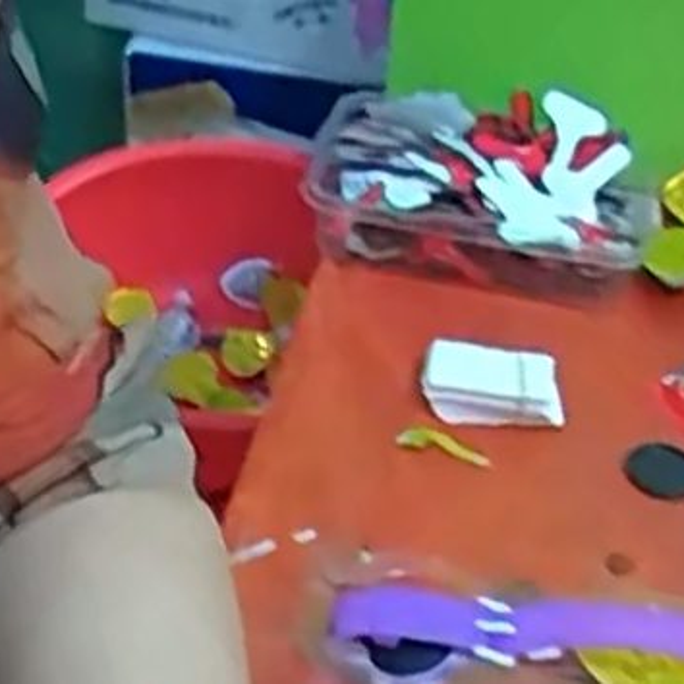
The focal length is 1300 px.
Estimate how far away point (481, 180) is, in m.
0.631
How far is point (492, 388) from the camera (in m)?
0.548
